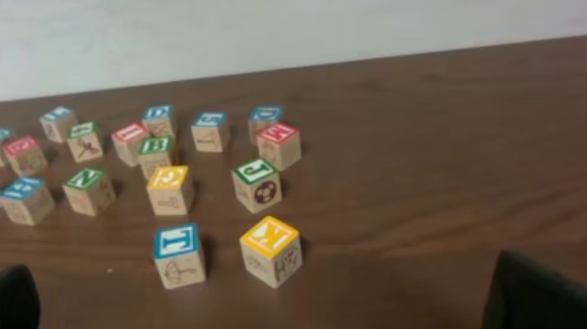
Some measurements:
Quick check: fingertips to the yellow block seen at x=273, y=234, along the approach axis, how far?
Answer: Still 17.7 cm.
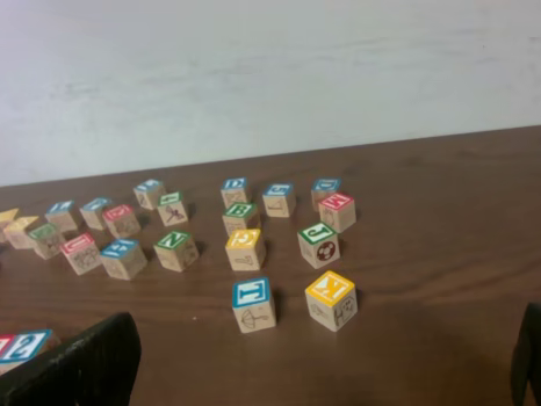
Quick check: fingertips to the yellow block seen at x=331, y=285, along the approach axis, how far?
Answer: Still 17.9 cm.
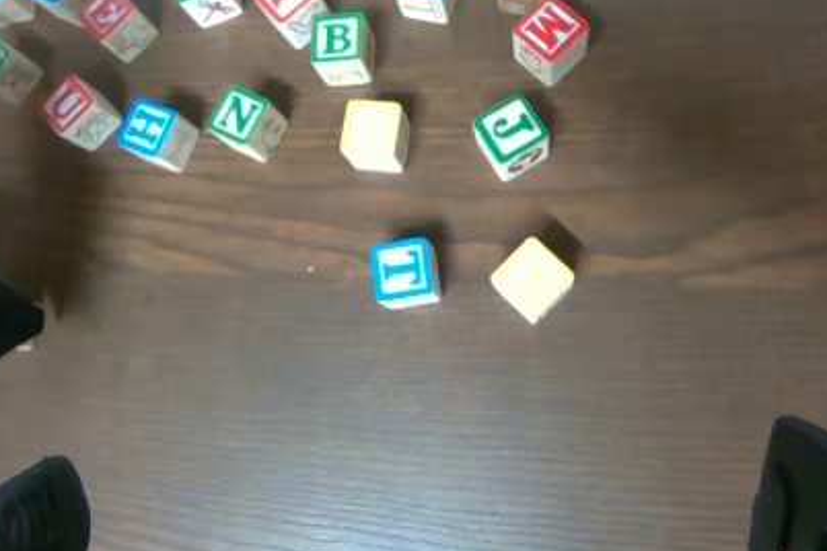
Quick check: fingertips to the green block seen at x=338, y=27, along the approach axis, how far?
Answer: Still 32.2 cm.
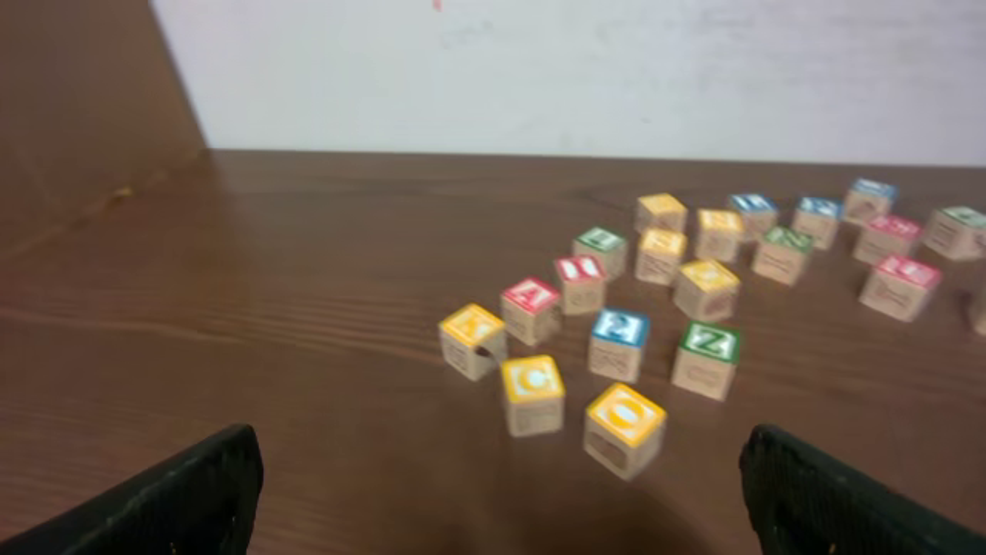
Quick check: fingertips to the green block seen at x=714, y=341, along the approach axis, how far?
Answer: Still 17.4 cm.
